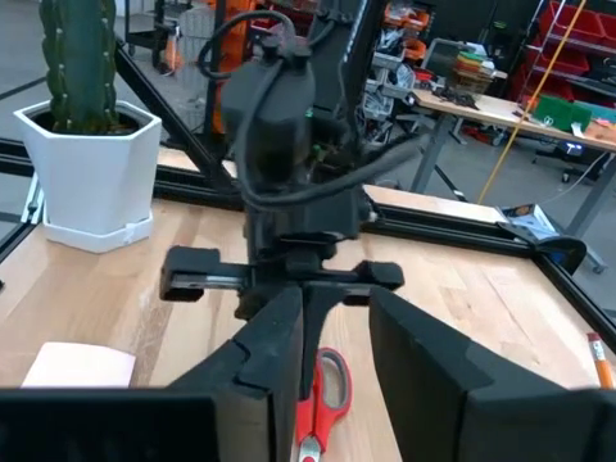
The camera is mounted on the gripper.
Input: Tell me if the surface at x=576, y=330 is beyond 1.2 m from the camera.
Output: no
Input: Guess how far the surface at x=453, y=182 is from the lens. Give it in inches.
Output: 126.7 in
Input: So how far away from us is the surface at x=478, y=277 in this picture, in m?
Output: 0.603 m
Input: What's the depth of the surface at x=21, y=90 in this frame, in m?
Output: 2.890 m
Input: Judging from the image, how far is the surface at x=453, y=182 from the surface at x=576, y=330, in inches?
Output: 111.1 in
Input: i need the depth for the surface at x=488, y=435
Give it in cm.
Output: 5.3 cm
